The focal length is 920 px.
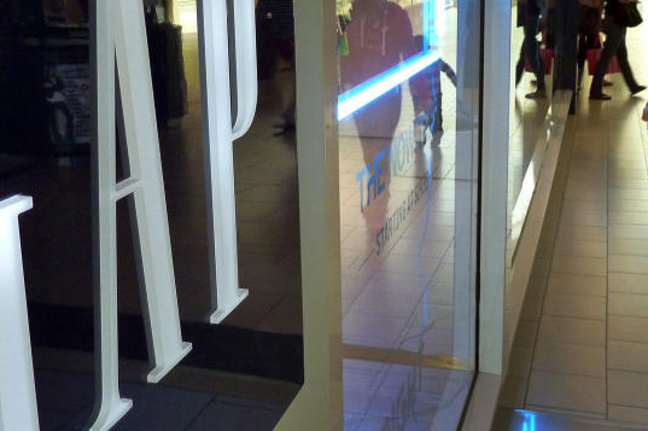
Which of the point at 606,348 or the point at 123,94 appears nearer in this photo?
the point at 123,94

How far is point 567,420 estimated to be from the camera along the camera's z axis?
125 inches

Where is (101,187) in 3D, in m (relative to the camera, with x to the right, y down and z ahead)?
(-0.17, -0.02, 0.70)

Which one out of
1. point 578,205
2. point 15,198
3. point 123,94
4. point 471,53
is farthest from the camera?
point 578,205

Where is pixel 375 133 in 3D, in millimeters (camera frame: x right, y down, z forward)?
(107, -170, 1894)

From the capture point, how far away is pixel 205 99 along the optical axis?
887mm

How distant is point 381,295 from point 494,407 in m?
1.25

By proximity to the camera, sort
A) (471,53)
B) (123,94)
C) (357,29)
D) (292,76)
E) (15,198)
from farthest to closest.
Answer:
(471,53), (357,29), (292,76), (123,94), (15,198)

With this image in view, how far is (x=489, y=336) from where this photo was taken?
3.31m

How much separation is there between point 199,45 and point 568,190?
5.75 meters

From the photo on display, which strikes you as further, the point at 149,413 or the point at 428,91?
the point at 428,91

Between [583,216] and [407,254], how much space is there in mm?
3709

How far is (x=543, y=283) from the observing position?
14.9 feet

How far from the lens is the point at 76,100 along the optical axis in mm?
665

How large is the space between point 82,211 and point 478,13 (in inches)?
103

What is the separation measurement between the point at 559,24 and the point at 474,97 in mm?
6283

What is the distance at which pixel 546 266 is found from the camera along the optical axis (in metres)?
4.79

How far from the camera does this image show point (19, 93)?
59 cm

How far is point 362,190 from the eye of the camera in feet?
5.96

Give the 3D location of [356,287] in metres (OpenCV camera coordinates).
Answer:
(0.06, 0.14, 1.78)

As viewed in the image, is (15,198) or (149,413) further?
(149,413)

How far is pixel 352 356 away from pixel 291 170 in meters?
0.77

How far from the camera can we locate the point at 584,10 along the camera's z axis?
947cm
